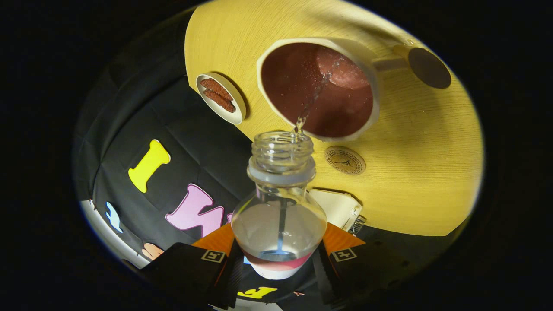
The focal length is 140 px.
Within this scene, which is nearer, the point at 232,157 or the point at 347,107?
the point at 347,107

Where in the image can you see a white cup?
(375,93)

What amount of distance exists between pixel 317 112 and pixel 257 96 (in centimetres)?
21.0

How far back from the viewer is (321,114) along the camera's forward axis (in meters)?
0.119

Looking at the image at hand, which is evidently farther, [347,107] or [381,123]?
[381,123]

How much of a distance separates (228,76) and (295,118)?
10.60 inches

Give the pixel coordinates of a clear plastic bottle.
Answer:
(280, 215)

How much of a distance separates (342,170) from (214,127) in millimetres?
594

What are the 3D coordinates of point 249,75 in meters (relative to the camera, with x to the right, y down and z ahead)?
(-0.059, -0.192, 0.223)

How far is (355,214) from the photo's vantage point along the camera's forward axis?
35.9cm

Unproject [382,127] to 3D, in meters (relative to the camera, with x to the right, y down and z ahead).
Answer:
(0.142, -0.054, 0.154)

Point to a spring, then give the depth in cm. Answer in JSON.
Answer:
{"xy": [358, 224], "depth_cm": 47.8}

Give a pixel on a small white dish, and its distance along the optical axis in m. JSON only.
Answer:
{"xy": [221, 98], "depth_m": 0.338}

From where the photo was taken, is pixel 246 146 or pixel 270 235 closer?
pixel 270 235

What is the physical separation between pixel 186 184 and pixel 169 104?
0.525 meters

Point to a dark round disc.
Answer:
(429, 68)

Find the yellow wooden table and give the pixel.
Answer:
[423, 172]

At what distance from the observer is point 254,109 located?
339 millimetres

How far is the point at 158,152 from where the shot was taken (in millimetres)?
521

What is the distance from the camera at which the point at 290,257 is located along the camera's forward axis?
3.12 inches

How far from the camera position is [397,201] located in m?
0.269

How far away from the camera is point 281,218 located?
3.28 inches

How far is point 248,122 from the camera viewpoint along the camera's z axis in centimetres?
43.2
